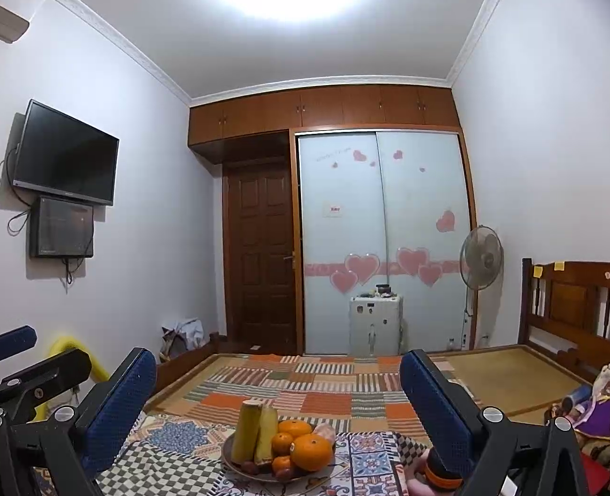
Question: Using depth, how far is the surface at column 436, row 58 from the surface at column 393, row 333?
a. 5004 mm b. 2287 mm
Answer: b

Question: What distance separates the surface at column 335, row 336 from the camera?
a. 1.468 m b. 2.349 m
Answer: b

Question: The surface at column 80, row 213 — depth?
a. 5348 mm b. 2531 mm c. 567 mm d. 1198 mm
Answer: d

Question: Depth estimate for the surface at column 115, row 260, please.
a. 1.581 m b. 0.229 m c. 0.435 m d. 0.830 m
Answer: a

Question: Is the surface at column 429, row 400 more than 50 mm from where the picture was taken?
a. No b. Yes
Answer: b

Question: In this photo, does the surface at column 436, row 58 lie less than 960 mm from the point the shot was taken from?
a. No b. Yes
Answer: a

